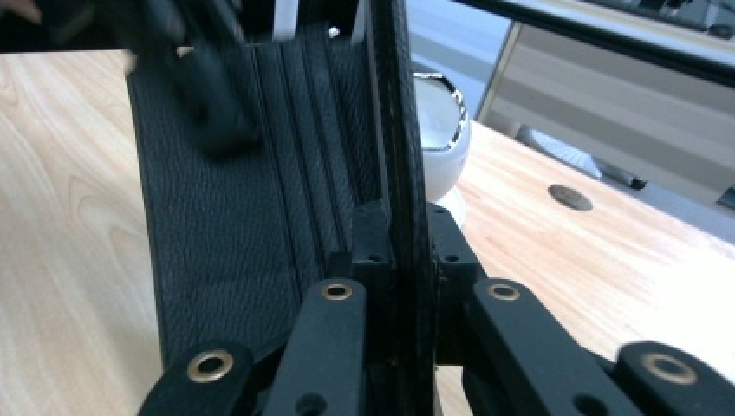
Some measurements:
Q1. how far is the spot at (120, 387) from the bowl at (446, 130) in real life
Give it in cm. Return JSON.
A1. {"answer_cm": 22.9}

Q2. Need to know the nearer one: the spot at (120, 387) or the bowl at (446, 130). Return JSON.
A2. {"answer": "spot at (120, 387)"}

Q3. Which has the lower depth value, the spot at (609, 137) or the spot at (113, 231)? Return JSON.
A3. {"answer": "spot at (113, 231)"}

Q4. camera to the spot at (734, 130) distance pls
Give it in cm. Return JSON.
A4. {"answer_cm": 100.3}

